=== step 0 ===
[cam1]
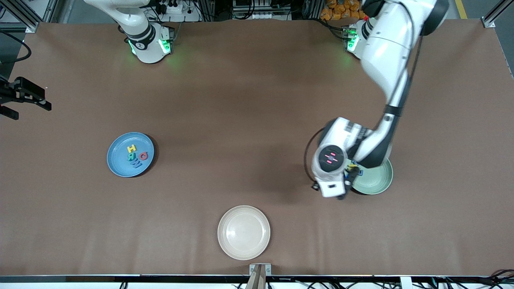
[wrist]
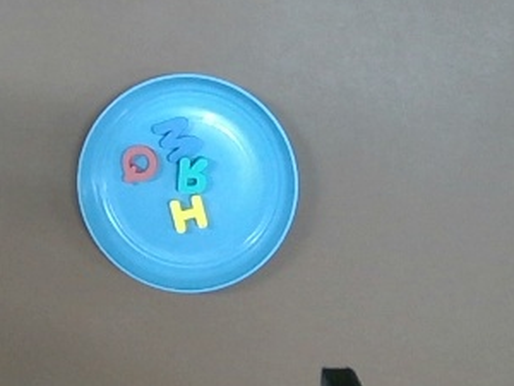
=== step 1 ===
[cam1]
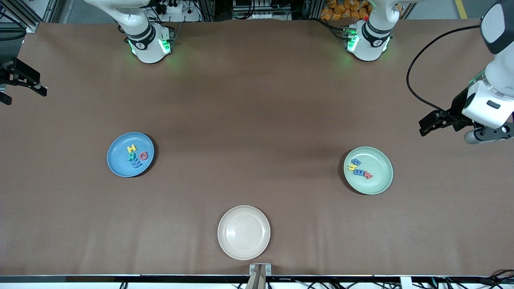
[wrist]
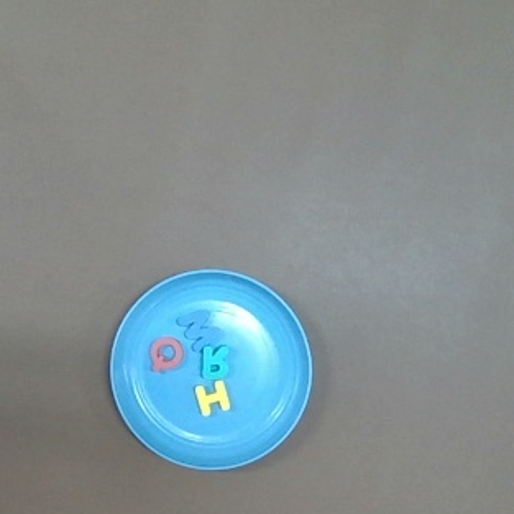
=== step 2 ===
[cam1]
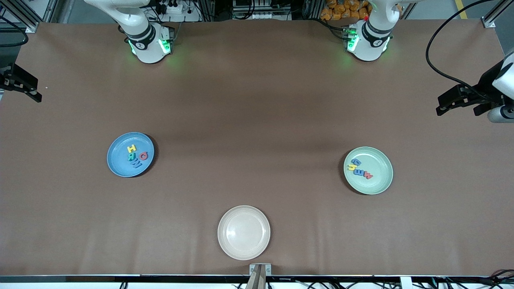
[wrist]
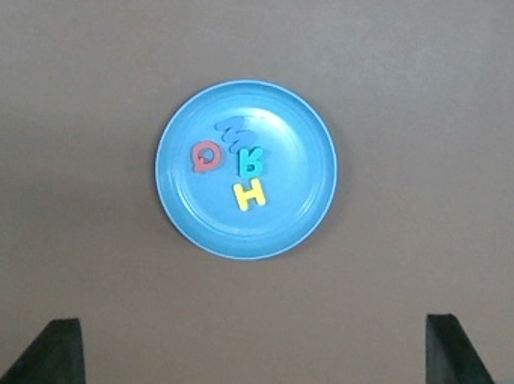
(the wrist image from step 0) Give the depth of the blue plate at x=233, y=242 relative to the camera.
610 millimeters
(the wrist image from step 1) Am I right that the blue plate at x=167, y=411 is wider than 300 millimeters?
nope
